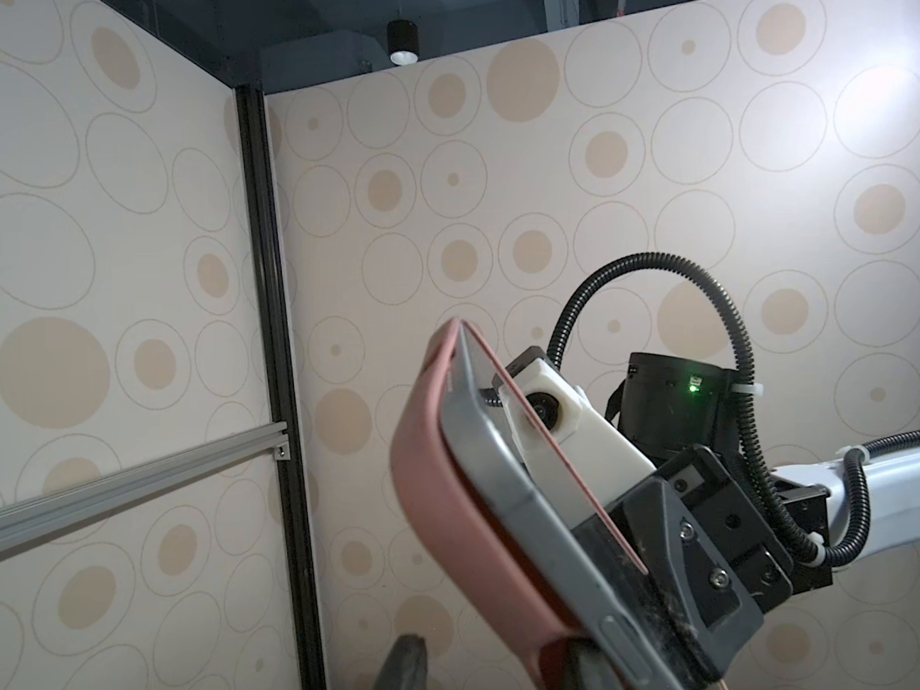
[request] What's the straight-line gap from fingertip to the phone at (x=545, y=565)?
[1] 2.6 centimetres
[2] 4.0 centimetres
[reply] 1
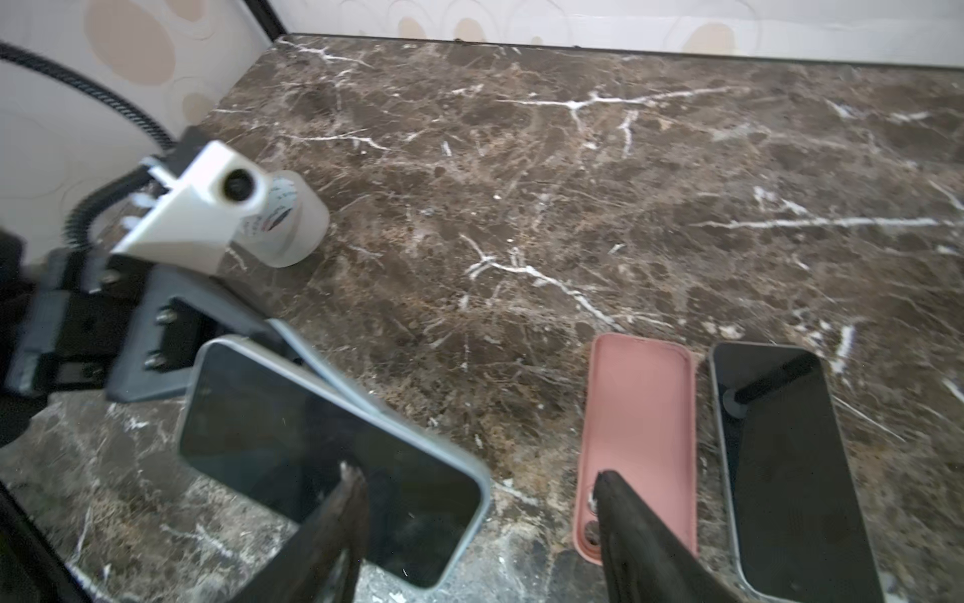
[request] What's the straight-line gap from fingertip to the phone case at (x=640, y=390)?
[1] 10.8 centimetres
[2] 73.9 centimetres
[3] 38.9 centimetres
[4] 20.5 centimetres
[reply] 4
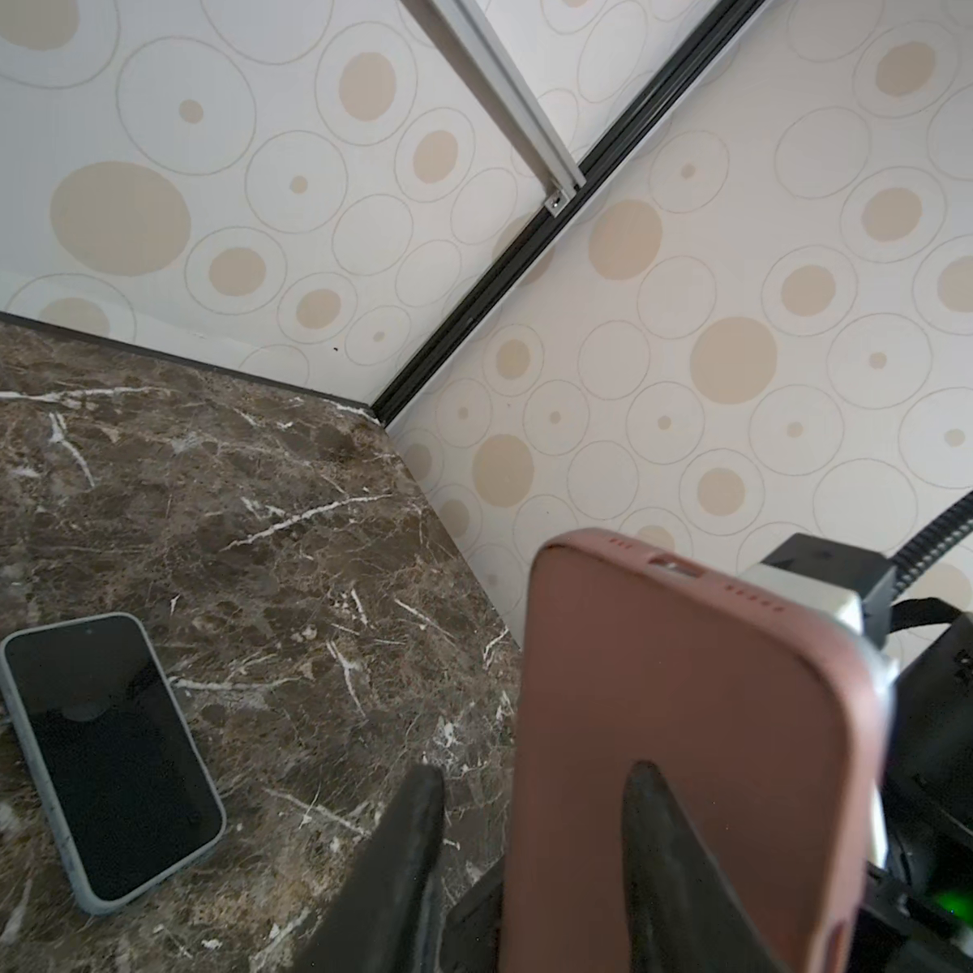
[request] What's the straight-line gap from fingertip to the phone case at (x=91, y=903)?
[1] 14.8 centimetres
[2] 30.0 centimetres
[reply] 2
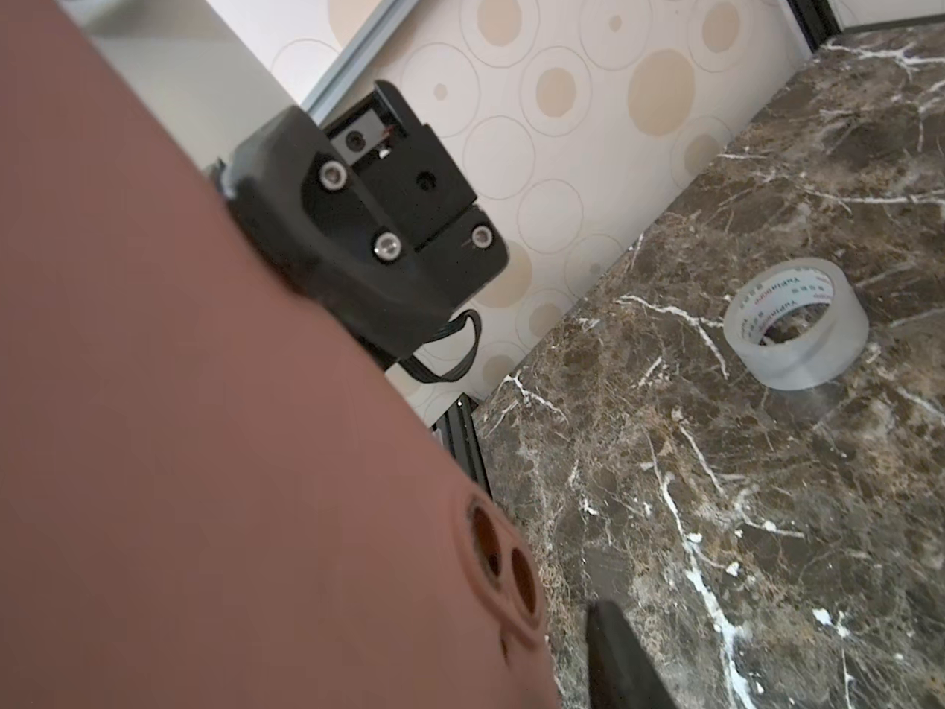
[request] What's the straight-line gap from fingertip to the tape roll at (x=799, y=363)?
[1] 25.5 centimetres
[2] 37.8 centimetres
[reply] 2
